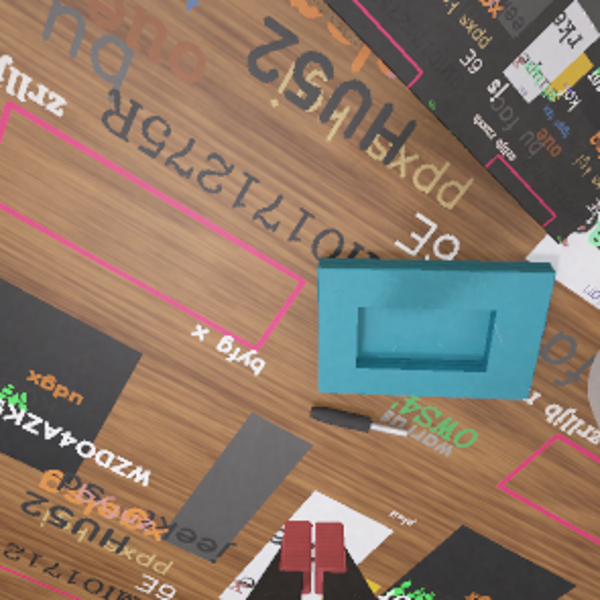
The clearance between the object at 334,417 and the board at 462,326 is 1.3 cm.
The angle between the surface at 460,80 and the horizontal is 15°.
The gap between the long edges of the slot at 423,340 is 2.8 cm.
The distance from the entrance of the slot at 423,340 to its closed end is 0.9 cm.
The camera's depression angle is 63°.
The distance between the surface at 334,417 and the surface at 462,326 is 6.9 cm.
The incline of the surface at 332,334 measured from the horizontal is 0°.
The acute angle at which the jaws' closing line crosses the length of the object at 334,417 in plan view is 12°.
